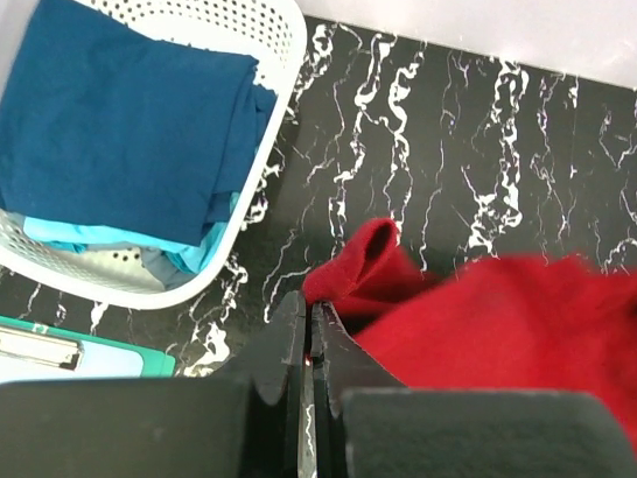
<question>What distance separates the point at x=132, y=5 from the camera? Use a full sentence.</question>
<answer>The point at x=132, y=5 sits 50.4 cm from the camera.</answer>
<question>Say whether the point at x=135, y=84 is located less than 70 cm from the camera that shot this.</question>
<answer>Yes</answer>
<question>Which is the more distant of the point at x=320, y=50 and the point at x=146, y=229? Use a full sentence.</question>
<answer>Measured from the camera, the farther of the point at x=320, y=50 and the point at x=146, y=229 is the point at x=320, y=50.</answer>
<question>For this image, determine the depth of the point at x=511, y=164. Use a full sentence.</question>
<answer>The photo places the point at x=511, y=164 at a depth of 53.4 cm.</answer>
<question>Depth of the point at x=424, y=247 from the viewer? Use a full sentence.</question>
<answer>Measured from the camera, the point at x=424, y=247 is 50.2 cm away.</answer>
